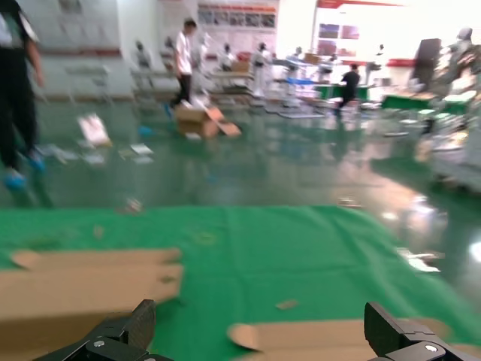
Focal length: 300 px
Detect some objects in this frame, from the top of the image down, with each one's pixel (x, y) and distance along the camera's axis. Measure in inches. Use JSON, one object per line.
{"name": "whiteboard", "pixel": [74, 25], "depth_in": 247.0}
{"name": "humanoid robot", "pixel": [200, 53], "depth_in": 215.5}
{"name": "humanoid robot", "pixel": [297, 57], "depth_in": 266.9}
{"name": "humanoid robot", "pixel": [226, 58], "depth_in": 266.7}
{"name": "humanoid robot", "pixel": [141, 58], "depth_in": 262.2}
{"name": "humanoid robot", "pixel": [259, 60], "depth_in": 268.7}
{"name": "humanoid robot", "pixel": [379, 62], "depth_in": 264.7}
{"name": "humanoid robot", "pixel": [325, 68], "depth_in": 264.8}
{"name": "green table", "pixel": [323, 89], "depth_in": 266.3}
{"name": "green table", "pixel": [393, 101], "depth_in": 187.8}
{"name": "open cardboard box", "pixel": [206, 122], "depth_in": 166.7}
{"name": "white paper bag", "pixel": [93, 129], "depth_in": 145.9}
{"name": "green table", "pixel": [243, 264], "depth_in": 22.5}
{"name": "open cardboard box", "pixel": [46, 306], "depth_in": 15.9}
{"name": "open cardboard box", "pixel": [345, 340], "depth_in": 16.2}

